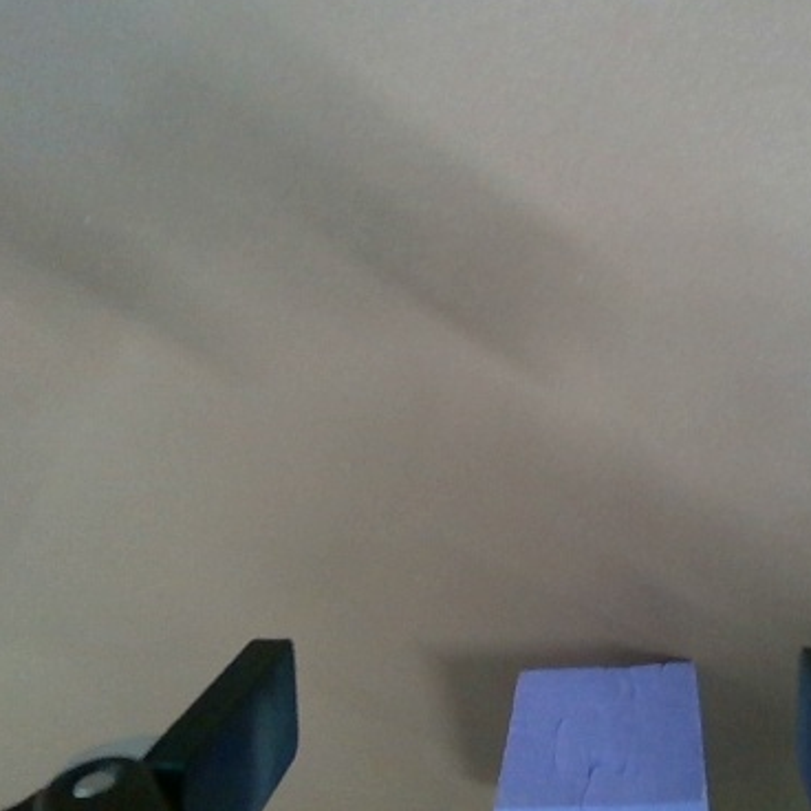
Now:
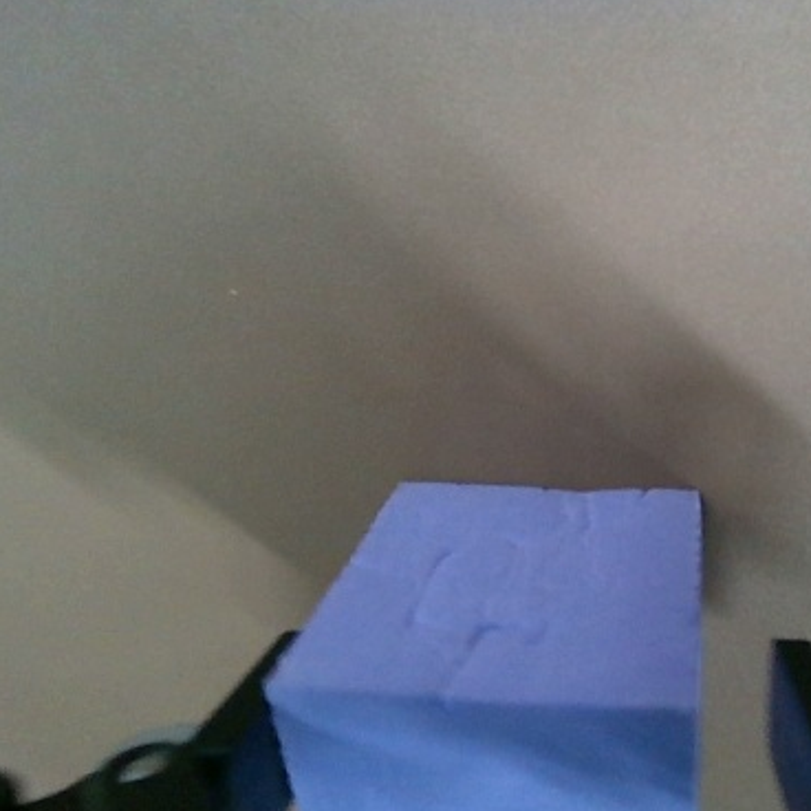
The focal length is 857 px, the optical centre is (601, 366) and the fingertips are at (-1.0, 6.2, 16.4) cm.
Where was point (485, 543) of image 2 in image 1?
[581, 710]
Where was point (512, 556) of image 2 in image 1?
[597, 718]
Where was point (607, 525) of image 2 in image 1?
[645, 692]
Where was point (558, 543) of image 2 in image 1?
[621, 706]
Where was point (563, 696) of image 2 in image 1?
[642, 802]
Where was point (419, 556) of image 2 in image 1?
[547, 722]
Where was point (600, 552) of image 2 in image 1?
[644, 711]
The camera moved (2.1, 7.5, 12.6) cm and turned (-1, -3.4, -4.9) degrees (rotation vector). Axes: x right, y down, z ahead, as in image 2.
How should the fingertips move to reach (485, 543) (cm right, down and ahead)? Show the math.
In image 1: (581, 710)
Lens distortion: small
With the camera's turn undone = (581, 710) rotated by (1, 3.4, 4.9) degrees = (603, 692)
Disparity in y = 692 - 543 = 149 px
Pixels from centre = 692 - 366 = 326 px
Depth = (focal length * move down - pixels from centre * move ahead) / disparity = (857 * 7.5 - 326 * 12.6) / 149 = (6427.5 - 4107.6) / 149 = 2319.9 / 149 = 15.6 cm
Right of the camera = (x - centre x) * depth / focal length = (485 - 601) * 15.6 / 857 = -2.1 cm
Down from the camera = (y - centre y) * depth / focal length = (543 - 366) * 15.6 / 857 = 3.2 cm
Offset = (right, down, depth) - fingertips = (-2.1, 3.2, 15.6) - (-1.0, 6.2, 16.4) = (-1.1, -3.0, -0.8) cm
Between the fingers? no
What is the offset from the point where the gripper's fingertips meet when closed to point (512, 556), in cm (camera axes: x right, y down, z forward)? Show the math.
In image 1: (597, 718)
Lens distortion: small
With the camera's turn undone = (597, 718) rotated by (1, 3.4, 4.9) degrees = (618, 701)
Disparity in y = 701 - 556 = 145 px
Pixels from centre = 701 - 366 = 335 px
Depth = (focal length * move down - pixels from centre * move ahead) / disparity = (857 * 7.5 - 335 * 12.6) / 145 = (6427.5 - 4221) / 145 = 2206.5 / 145 = 15.2 cm
Right of the camera = (x - centre x) * depth / focal length = (512 - 601) * 15.2 / 857 = -1.6 cm
Down from the camera = (y - centre y) * depth / focal length = (556 - 366) * 15.2 / 857 = 3.4 cm
Offset = (right, down, depth) - fingertips = (-1.6, 3.4, 15.2) - (-1.0, 6.2, 16.4) = (-0.6, -2.8, -1.2) cm
Between the fingers? no
